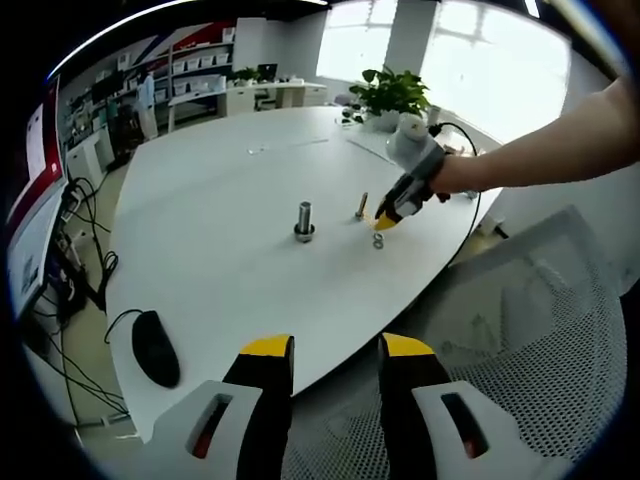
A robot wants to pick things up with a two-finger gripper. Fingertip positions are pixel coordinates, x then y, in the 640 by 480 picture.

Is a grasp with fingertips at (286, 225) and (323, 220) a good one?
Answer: Yes

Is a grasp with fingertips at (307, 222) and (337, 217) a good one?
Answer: No

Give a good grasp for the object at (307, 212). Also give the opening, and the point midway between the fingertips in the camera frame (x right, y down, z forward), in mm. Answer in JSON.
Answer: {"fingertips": [[293, 222], [315, 221]], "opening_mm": 37, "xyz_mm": [-46, -34, 334]}

